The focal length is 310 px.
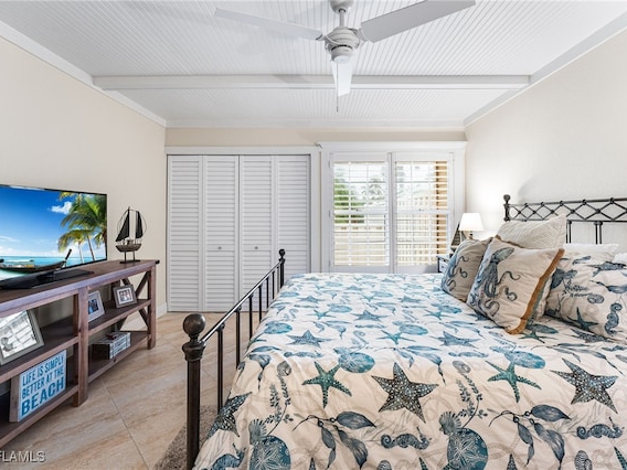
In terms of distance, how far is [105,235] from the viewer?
2825mm

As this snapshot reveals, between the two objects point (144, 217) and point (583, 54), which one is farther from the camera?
point (144, 217)

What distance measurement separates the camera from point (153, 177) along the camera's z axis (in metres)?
3.88

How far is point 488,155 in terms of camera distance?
3.44 meters

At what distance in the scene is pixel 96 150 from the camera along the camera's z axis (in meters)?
2.94

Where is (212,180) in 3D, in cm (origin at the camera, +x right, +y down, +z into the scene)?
(-132, -72, 413)

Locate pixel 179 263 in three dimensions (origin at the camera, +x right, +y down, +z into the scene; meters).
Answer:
(-1.76, 0.37, 4.15)

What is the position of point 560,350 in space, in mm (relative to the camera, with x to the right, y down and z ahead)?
(929, 434, 1145)

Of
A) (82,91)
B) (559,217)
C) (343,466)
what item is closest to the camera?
(343,466)

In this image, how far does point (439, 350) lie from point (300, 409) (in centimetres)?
56

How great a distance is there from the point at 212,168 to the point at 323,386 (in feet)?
12.0

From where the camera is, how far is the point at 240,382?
107 centimetres

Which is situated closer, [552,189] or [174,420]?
[174,420]

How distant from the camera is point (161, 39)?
2301 millimetres

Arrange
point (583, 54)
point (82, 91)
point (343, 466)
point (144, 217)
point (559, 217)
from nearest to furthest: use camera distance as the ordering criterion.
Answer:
point (343, 466) → point (559, 217) → point (583, 54) → point (82, 91) → point (144, 217)

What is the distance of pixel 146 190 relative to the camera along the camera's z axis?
12.2 ft

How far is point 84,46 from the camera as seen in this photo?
2.40 metres

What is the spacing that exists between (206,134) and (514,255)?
379cm

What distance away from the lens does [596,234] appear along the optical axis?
204cm

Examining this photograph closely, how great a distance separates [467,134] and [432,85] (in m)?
1.40

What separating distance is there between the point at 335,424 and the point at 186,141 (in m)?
4.02

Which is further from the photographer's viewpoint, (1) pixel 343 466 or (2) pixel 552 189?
(2) pixel 552 189

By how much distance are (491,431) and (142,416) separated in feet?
6.57
